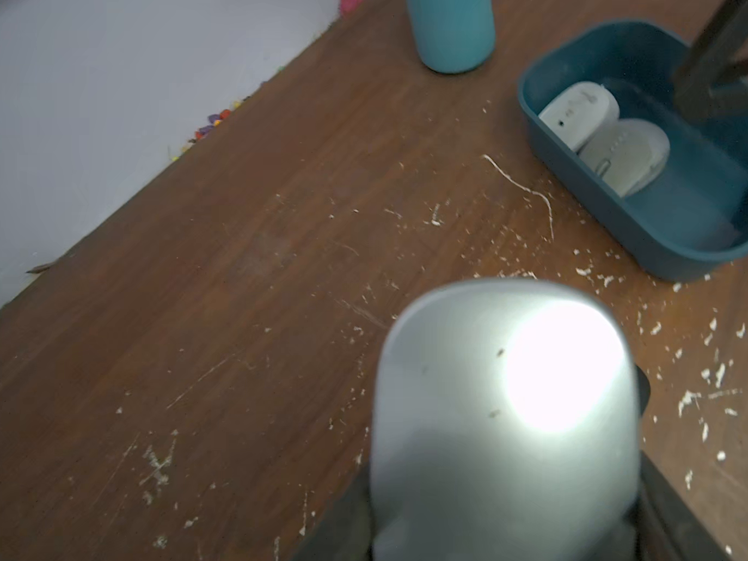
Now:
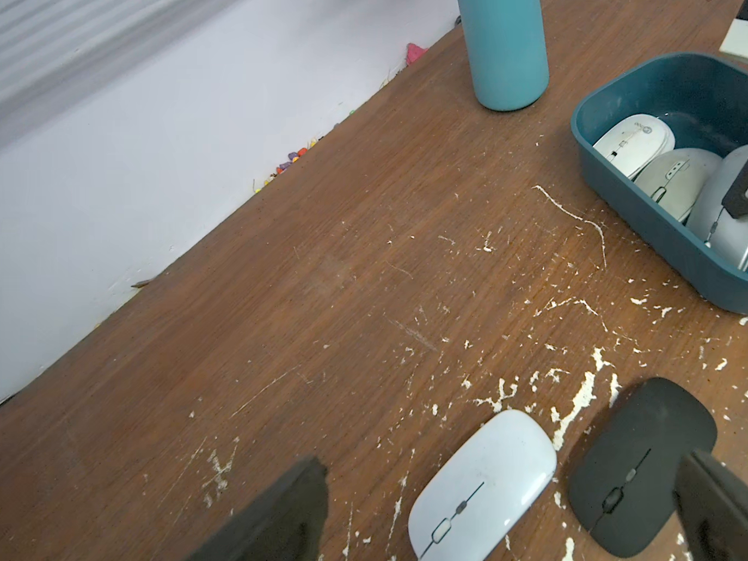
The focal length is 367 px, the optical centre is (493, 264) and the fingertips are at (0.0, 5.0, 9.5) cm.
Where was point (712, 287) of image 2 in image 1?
[649, 257]
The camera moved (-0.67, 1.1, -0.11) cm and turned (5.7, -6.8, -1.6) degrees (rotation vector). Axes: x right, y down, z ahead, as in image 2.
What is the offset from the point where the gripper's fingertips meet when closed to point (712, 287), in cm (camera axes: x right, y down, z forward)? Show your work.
Match in image 1: (649, 257)
Lens distortion: small, but non-square pixels can throw off triangulation
Depth ≈ 27.5 cm
Right of the camera = (x - centre x) · depth / focal length = (712 - 493) · 27.5 / 367 = 16.4 cm
Down from the camera = (y - centre y) · depth / focal length = (287 - 264) · 27.5 / 367 = 1.7 cm
Offset = (right, down, depth) - fingertips = (16.4, 1.7, 27.5) - (0.0, 5.0, 9.5) = (16.4, -3.3, 18.0) cm
Between the fingers? no
